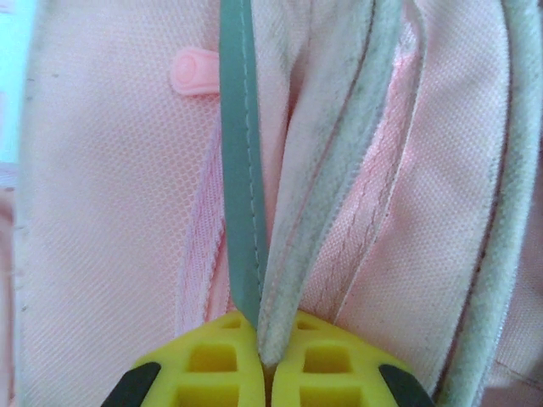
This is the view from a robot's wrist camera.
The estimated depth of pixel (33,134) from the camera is 5.4 in.
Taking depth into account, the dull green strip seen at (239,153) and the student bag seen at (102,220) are 2.8 in apart.
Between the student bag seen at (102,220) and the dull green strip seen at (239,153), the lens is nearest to the dull green strip.
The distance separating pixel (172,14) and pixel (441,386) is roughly 5.1 in.
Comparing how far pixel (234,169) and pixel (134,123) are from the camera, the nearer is pixel (234,169).
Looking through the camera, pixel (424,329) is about 2.9 in away.
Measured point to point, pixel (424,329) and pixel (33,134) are 6.2 in apart.
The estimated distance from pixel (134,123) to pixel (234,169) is 2.0 in.
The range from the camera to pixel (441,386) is 2.7 in.
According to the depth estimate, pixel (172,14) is 4.4 in from the camera.
